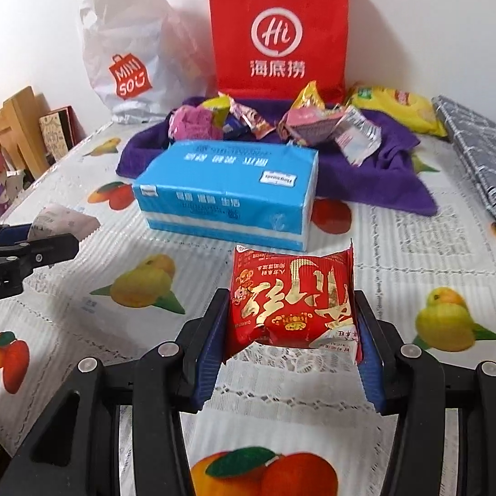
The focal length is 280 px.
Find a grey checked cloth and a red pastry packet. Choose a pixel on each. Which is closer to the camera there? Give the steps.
Grey checked cloth: pixel (495, 156), depth: about 35.0 cm
Red pastry packet: pixel (288, 300), depth: about 9.4 cm
Compare the depths: 9.4 < 35.0
Answer: red pastry packet
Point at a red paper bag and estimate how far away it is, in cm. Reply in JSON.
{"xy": [278, 22], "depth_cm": 35.9}
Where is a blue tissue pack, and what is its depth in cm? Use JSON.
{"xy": [247, 193], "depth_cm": 20.5}
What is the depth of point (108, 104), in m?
0.456
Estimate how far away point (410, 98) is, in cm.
45.2
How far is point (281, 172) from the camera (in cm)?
22.1
